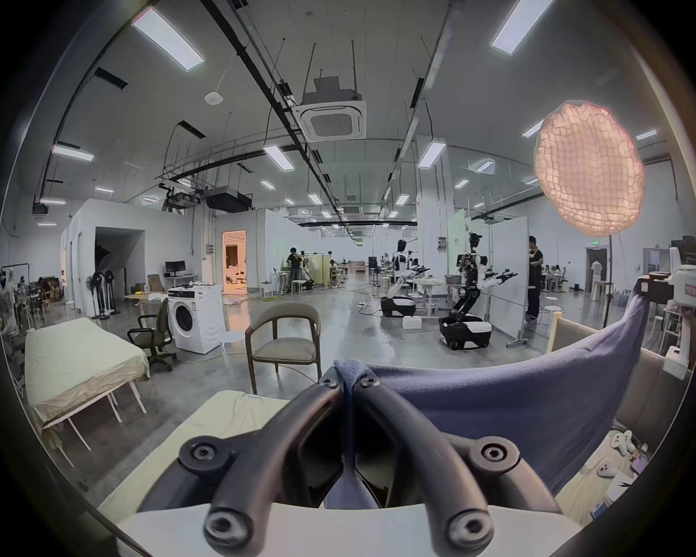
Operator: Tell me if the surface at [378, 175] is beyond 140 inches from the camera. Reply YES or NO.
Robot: YES
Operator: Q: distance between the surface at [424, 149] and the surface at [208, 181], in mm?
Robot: approx. 7626 millimetres
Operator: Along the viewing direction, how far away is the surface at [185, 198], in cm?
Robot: approx. 513.6 centimetres
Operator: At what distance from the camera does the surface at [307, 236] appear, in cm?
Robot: approx. 803.3 centimetres
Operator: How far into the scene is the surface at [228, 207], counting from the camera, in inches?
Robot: approx. 243.7 inches
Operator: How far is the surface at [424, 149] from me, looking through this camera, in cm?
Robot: approx. 533.2 centimetres
